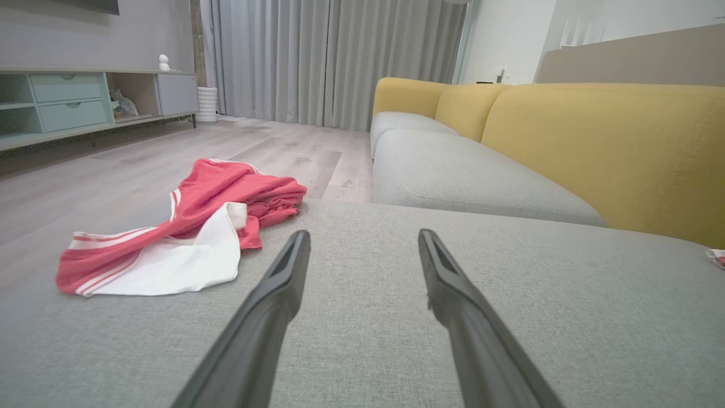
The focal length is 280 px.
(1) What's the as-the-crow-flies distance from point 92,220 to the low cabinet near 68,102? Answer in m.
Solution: 0.96 metres
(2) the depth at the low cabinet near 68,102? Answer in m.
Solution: 1.45 metres
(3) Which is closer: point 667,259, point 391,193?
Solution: point 667,259
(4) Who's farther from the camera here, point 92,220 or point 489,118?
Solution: point 489,118
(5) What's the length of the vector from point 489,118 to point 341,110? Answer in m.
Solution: 2.39 metres
